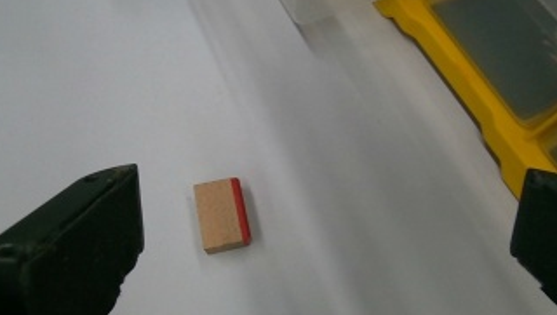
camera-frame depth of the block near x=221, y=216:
19.9 cm
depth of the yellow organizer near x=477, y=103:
22.9 cm
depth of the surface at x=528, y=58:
19.5 cm
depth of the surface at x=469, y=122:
24.3 cm
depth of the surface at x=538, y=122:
20.2 cm
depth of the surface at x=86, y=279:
7.0 cm
